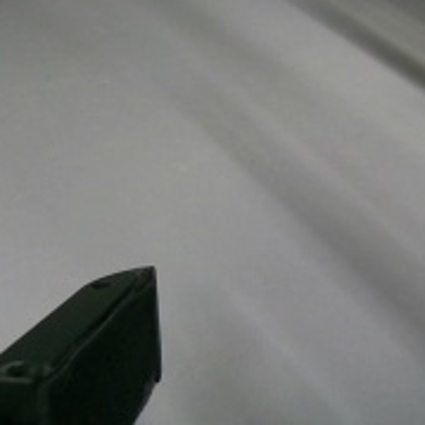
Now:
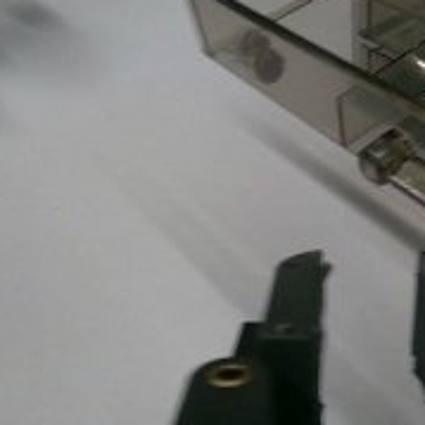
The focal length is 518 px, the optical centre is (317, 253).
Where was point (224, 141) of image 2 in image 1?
[258, 13]
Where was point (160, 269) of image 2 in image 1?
[180, 157]
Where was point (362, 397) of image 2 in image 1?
out of view
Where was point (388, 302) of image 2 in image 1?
out of view
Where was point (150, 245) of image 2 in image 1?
[168, 129]
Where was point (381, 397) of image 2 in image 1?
out of view
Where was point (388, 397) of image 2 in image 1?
out of view
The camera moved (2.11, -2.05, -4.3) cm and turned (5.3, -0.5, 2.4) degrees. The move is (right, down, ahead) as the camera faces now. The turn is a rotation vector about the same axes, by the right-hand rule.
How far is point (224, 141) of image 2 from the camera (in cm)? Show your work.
Match in image 1: (258, 13)
Lens distortion: small
Without the rotation = (258, 13) rotated by (-5.3, 0.5, -2.4) degrees = (256, 72)
Disparity in y = 72 - 141 = -69 px
Pixels from centre = 72 - 253 = -181 px
Depth = (focal length * move down - pixels from centre * move ahead) / disparity = (518 * (-2.05) - (-181) * (-4.3)) / (-69) = (-1061.9 - 778.3) / (-69) = -1840.2 / (-69) = 26.7 cm
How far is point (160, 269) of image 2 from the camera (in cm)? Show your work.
Match in image 1: (180, 157)
Lens distortion: small
Without the rotation = (180, 157) rotated by (-5.3, 0.5, -2.4) degrees = (184, 212)
Disparity in y = 212 - 269 = -57 px
Pixels from centre = 212 - 253 = -41 px
Depth = (focal length * move down - pixels from centre * move ahead) / disparity = (518 * (-2.05) - (-41) * (-4.3)) / (-57) = (-1061.9 - 176.3) / (-57) = -1238.2 / (-57) = 21.7 cm
